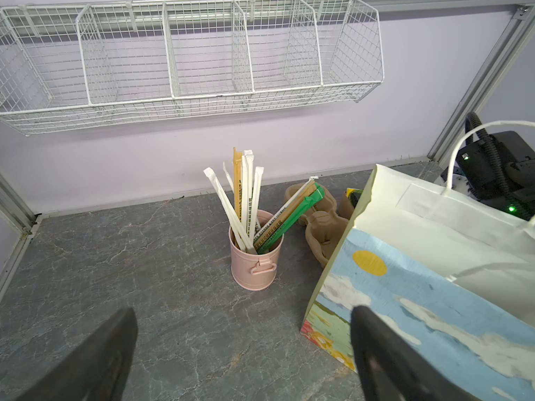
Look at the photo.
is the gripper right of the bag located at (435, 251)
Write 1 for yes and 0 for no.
0
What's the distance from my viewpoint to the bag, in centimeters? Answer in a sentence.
The camera is separated from the bag by 29.0 cm.
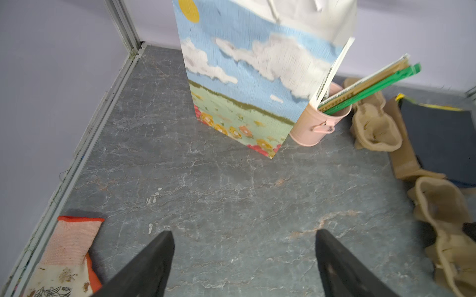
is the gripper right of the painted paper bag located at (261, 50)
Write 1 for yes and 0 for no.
0
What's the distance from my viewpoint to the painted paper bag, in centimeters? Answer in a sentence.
The camera is separated from the painted paper bag by 19.6 cm.
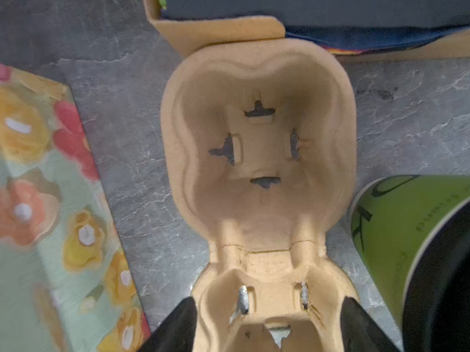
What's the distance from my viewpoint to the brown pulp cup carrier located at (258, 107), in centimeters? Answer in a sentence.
The camera is separated from the brown pulp cup carrier by 15.4 cm.
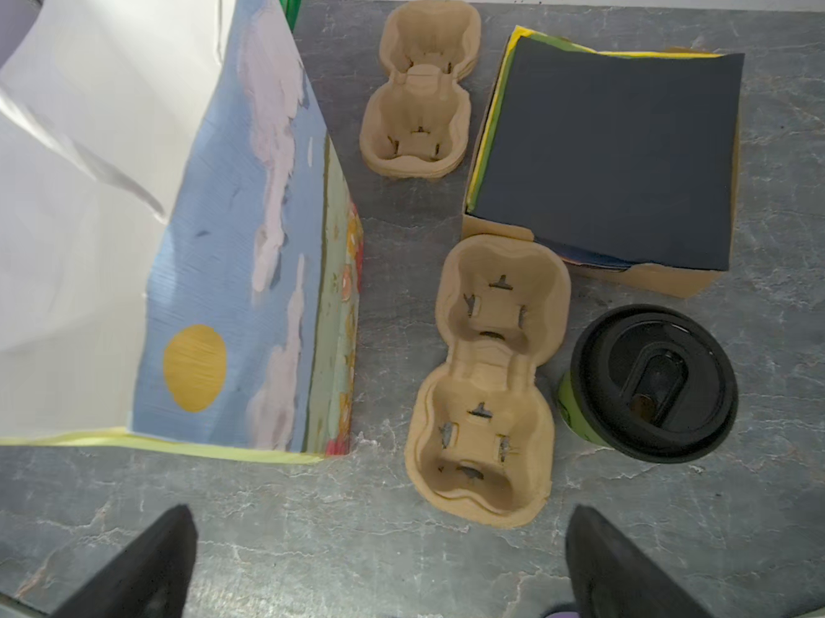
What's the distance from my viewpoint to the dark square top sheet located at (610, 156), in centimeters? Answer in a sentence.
The camera is separated from the dark square top sheet by 37.2 cm.
